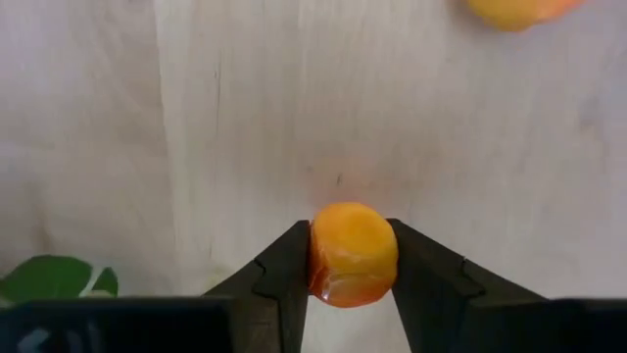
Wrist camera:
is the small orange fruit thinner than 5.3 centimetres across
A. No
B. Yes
B.
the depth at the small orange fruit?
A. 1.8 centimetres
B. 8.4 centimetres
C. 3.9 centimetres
B.
